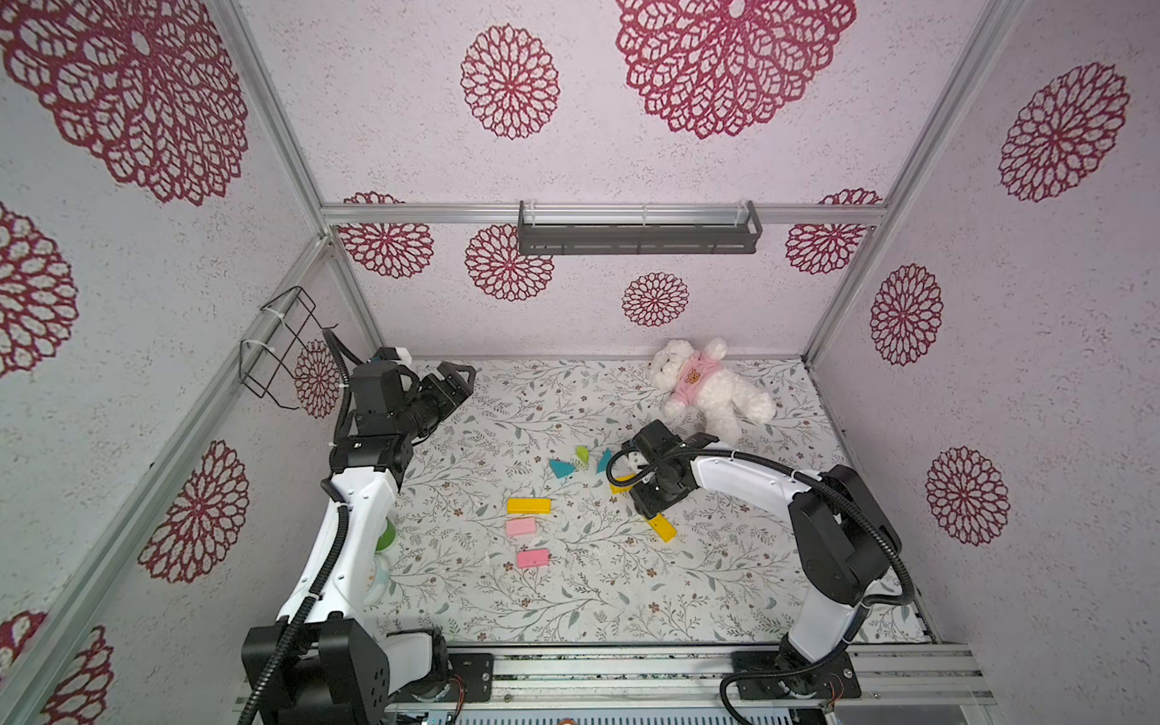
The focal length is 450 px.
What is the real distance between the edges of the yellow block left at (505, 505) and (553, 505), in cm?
10.1
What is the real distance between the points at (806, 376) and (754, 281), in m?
0.31
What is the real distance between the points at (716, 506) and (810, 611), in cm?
37.1
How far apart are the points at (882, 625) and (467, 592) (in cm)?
75.9
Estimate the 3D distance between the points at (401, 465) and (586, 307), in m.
0.72
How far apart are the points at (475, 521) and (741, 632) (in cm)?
55.1
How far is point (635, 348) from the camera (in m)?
1.27
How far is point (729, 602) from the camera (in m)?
0.84
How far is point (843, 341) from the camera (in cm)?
115.7
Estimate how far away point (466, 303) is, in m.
1.14
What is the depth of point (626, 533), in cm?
92.3
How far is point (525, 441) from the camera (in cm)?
107.0
